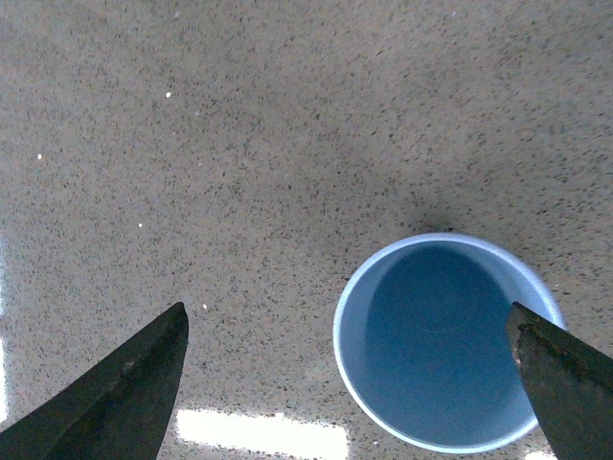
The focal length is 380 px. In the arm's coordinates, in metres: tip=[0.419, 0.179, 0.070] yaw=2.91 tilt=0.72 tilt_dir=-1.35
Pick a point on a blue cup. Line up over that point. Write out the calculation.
Blue cup: at (428, 310)
Going straight down, the gripper lands at: (400, 296)
Gap right in the image: about 0.016 m
Gap up in the image: about -0.008 m
Image right, in the arm's axes = (cos(yaw), sin(yaw)) = (cos(2.91), sin(2.91)) = (-0.973, 0.230)
Image up, in the arm's axes = (-sin(yaw), cos(yaw)) = (-0.230, -0.973)
Move = gap right * image right + gap up * image up = 0.016 * (-0.973, 0.230) + (-0.008) * (-0.230, -0.973) = (-0.014, 0.011) m
New position = tip + move = (0.419, 0.179) + (-0.014, 0.011) = (0.405, 0.190) m
Length of the move = sqrt((-0.014)^2 + 0.011^2) = 0.018 m
Lined up before the move (within 0.02 m)? 0.018 < 0.02, so yes
